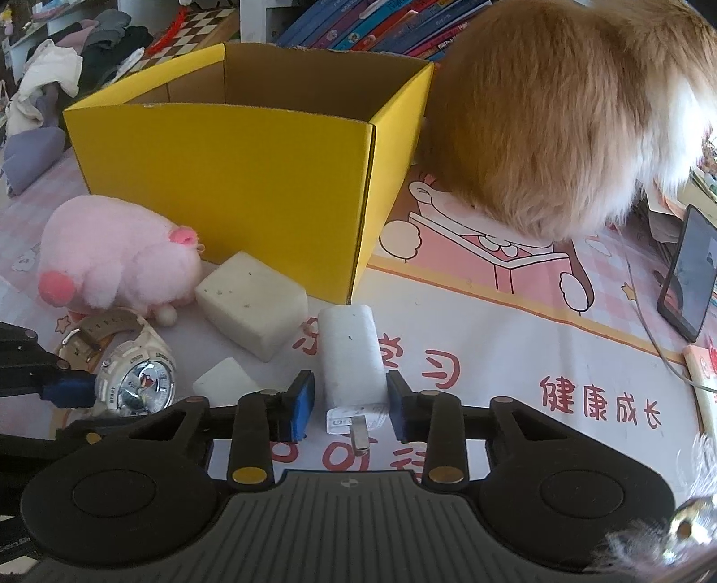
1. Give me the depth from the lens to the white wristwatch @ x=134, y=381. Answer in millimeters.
129
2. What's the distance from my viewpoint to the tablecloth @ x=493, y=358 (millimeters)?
195
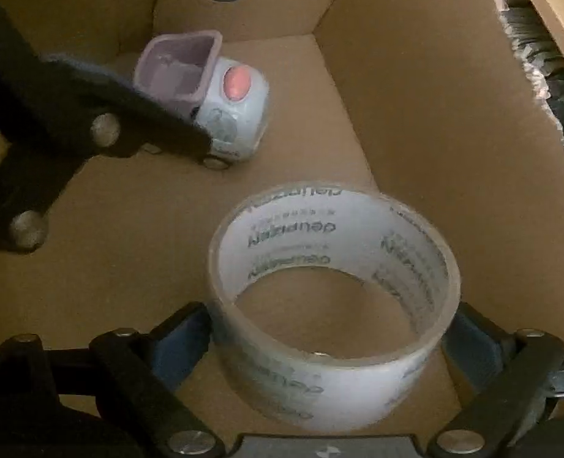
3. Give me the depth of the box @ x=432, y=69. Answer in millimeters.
160
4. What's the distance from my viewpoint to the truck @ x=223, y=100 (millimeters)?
169
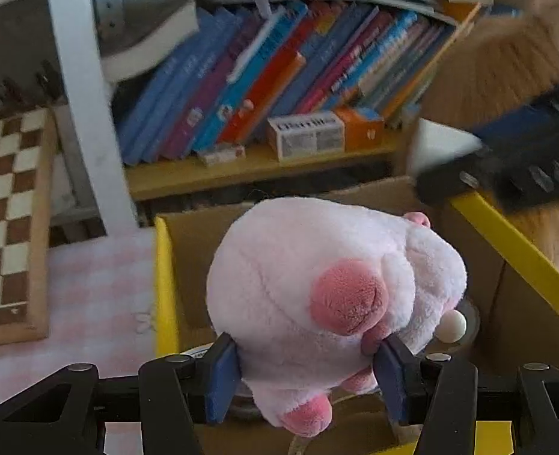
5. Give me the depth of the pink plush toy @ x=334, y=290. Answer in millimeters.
111
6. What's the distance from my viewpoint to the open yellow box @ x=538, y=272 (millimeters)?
249
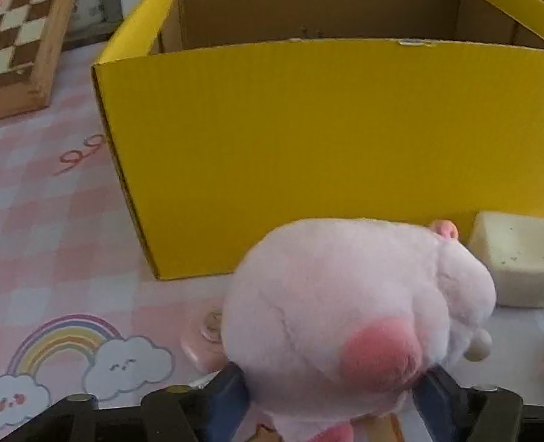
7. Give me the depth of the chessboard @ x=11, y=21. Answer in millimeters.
380
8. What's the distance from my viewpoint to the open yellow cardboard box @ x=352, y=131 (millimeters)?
175
